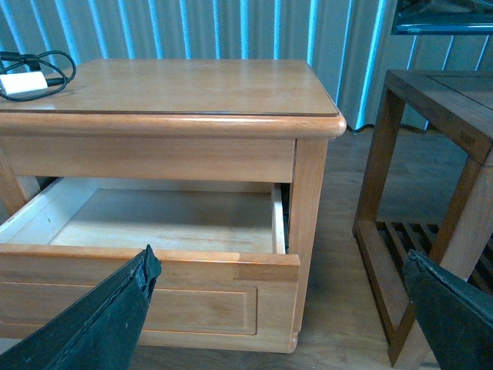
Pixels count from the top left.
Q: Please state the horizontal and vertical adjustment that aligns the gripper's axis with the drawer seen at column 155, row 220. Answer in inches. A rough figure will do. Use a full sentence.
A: To center the drawer seen at column 155, row 220 on the tool axis, the gripper moves 6 inches left and 9 inches down.
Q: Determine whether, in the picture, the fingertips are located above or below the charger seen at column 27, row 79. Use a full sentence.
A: The fingertips appear below the charger seen at column 27, row 79 in the picture.
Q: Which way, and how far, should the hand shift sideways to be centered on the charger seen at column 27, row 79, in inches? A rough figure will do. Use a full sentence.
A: The left/right gap between the gripper fingers and the charger seen at column 27, row 79 measures 11 inches left.
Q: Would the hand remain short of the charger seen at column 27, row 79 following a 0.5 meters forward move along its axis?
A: No.
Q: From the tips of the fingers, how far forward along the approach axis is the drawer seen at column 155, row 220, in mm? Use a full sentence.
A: In the pointing direction, the distance still to close between the jaws and the drawer seen at column 155, row 220 is 333 millimeters.
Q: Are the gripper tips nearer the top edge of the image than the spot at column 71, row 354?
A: Yes.
